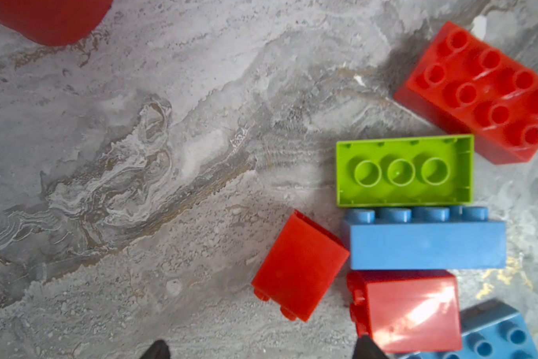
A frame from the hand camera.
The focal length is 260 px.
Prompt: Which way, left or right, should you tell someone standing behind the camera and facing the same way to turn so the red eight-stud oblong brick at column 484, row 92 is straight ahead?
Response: Right

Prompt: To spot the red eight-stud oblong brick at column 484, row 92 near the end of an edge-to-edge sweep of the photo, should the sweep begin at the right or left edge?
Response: Left

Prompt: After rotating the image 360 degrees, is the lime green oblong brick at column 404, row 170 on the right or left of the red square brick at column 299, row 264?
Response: Right

